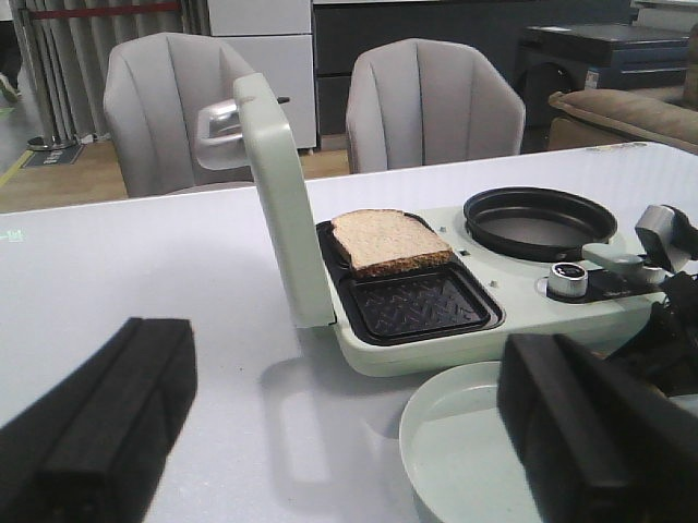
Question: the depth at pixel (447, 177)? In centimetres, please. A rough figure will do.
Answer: 95 cm

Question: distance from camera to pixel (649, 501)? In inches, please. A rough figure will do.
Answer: 3 in

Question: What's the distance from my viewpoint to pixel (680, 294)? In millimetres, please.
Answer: 391 mm

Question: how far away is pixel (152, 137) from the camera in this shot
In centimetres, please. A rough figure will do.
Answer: 161 cm

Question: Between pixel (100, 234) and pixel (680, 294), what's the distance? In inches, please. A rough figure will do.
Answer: 27 in

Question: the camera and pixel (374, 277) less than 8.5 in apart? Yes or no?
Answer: No

